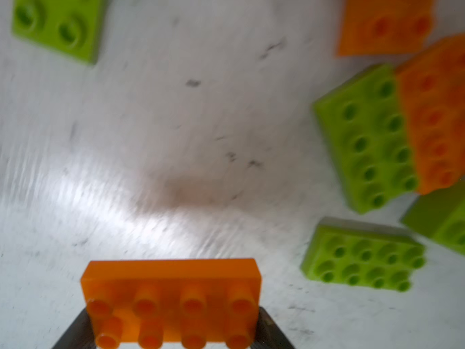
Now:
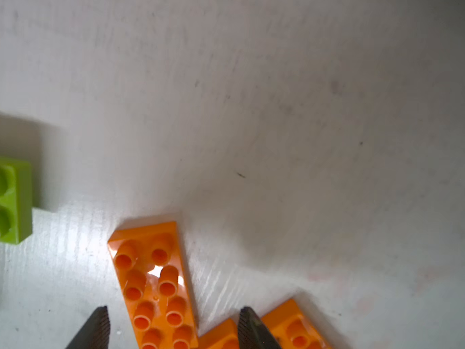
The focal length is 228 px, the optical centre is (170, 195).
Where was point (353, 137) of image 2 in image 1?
out of view
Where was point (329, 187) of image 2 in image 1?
out of view
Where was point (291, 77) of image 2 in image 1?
out of view
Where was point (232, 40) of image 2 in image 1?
out of view
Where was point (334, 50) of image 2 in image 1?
out of view
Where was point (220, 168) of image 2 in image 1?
out of view
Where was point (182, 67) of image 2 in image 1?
out of view
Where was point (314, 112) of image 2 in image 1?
out of view
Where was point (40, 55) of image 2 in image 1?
out of view
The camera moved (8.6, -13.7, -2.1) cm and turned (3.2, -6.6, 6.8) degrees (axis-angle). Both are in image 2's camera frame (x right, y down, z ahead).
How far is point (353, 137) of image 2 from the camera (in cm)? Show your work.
In image 1: out of view, so can't triangulate
Estimated depth ≈ 10.1 cm
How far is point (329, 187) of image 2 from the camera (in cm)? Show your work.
In image 1: out of view, so can't triangulate
Estimated depth ≈ 10.8 cm
